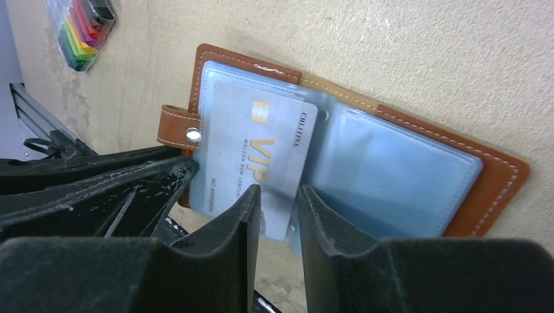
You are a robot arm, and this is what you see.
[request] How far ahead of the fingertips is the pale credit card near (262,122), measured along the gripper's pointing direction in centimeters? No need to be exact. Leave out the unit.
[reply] 2
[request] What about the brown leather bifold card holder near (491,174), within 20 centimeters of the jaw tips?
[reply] yes
